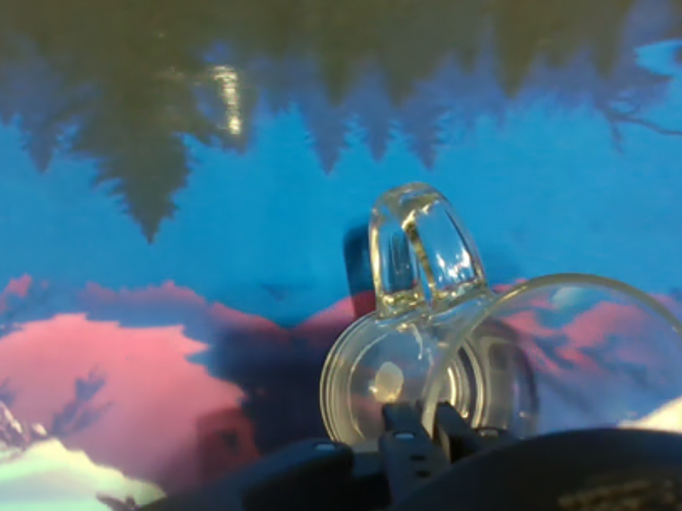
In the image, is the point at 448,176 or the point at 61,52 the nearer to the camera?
the point at 61,52

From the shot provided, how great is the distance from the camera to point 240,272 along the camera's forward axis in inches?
14.05

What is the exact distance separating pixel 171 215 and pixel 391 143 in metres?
0.109

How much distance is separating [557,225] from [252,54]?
0.552 feet

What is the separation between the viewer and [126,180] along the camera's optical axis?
346mm

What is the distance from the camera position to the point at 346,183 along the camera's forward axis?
360mm

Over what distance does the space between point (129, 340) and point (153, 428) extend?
0.143ft

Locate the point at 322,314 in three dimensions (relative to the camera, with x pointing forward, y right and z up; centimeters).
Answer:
(36.4, -0.9, -2.8)

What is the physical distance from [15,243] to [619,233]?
0.288m

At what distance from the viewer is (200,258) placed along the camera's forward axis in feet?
1.160

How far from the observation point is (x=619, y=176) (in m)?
0.379

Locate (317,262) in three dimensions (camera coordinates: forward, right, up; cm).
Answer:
(36.2, -1.1, -0.3)

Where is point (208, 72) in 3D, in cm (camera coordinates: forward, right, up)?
(34.7, -6.1, 8.5)

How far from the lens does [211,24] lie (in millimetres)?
345

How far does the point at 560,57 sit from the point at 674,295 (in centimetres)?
13.1

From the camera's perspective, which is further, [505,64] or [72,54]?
[505,64]

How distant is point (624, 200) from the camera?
381 millimetres

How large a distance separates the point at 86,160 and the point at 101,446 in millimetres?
135

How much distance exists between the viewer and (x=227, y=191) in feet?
1.157

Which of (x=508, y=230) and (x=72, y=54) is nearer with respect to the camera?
(x=72, y=54)

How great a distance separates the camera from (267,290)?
1.179 feet
